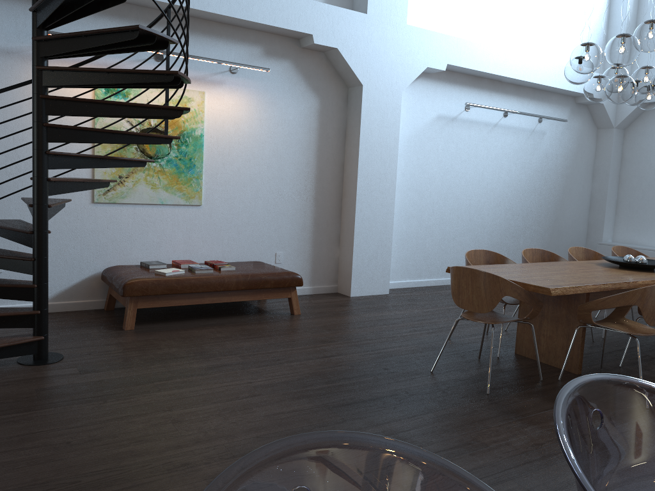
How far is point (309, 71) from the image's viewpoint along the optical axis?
21.8 ft

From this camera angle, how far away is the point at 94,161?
4.29m

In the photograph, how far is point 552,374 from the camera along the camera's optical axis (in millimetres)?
4365

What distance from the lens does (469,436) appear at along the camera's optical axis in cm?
318

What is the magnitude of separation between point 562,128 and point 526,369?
6.03 meters

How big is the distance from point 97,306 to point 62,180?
76.2 inches

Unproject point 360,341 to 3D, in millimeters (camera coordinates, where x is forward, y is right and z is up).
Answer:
(4986, 290, -846)

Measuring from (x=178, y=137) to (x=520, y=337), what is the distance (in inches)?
129

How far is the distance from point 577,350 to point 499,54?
16.1 ft

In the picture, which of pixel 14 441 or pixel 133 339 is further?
pixel 133 339

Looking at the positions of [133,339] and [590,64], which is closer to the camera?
[590,64]

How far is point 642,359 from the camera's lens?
490 centimetres

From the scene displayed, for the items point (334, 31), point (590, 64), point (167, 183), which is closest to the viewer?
point (590, 64)

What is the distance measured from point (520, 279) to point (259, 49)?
3872 mm

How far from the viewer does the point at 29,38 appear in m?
5.07

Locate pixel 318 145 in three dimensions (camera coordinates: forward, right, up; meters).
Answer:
(6.81, -0.11, 1.20)

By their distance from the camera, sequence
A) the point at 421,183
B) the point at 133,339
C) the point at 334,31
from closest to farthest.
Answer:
the point at 133,339 < the point at 334,31 < the point at 421,183

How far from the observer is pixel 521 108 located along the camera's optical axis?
865 cm

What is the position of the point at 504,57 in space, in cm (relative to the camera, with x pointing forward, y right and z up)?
(789, 246, 262)

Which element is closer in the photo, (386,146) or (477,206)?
(386,146)

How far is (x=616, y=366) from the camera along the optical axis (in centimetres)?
465

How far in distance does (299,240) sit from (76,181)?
118 inches

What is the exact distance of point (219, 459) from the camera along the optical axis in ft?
9.06
